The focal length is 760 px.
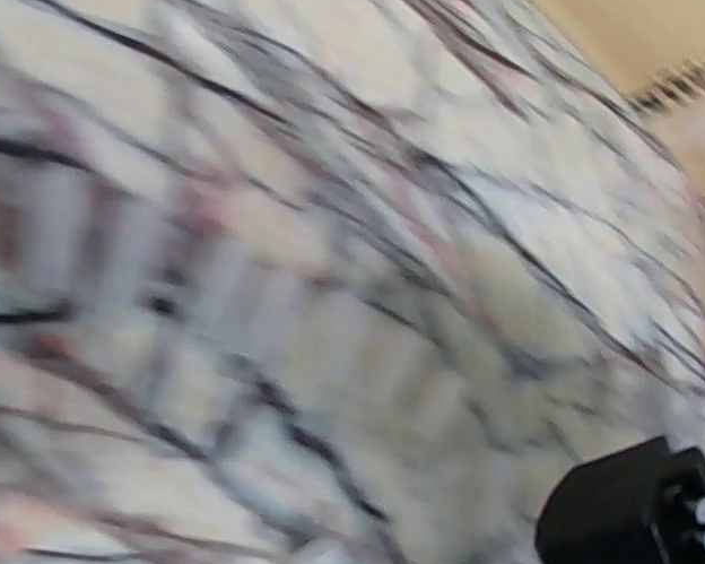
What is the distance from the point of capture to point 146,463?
204 mm

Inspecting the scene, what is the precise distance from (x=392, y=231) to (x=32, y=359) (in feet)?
0.534

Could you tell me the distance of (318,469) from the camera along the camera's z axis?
247 millimetres

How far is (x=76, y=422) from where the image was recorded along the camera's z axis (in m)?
0.192

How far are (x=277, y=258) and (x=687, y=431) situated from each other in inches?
14.65

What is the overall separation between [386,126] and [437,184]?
3.6 centimetres

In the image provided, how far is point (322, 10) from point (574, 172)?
0.208 meters

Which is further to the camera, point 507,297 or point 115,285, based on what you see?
point 507,297

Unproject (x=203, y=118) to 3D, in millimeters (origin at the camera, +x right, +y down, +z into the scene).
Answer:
(-50, -57, 254)

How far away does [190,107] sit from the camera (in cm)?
25.2

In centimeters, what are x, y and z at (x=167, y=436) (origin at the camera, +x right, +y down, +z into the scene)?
(-5.3, 4.5, 21.1)

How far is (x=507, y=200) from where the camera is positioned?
0.384 metres

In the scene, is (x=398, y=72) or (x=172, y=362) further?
(x=398, y=72)

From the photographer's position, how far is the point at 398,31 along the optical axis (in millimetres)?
360

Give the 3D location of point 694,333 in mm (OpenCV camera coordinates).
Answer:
(273, 37, 549)

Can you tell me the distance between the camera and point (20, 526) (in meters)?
0.173

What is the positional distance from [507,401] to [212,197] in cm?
16.8

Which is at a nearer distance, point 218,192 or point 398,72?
point 218,192

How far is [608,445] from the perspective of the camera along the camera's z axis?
1.303ft

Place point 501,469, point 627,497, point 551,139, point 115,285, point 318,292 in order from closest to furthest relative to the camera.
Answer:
1. point 627,497
2. point 115,285
3. point 318,292
4. point 501,469
5. point 551,139

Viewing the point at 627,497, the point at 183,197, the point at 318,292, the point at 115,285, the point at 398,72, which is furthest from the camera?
the point at 398,72

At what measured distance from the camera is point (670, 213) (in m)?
0.580
